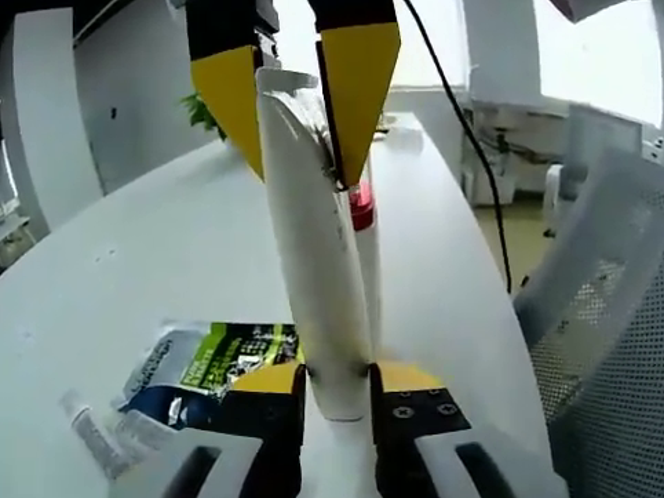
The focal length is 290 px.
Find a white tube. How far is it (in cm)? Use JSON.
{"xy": [307, 211], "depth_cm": 8.2}
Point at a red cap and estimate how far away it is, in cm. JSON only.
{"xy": [362, 196], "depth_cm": 13.7}
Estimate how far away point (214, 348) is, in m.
0.22
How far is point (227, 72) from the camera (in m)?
0.07
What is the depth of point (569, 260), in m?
0.17
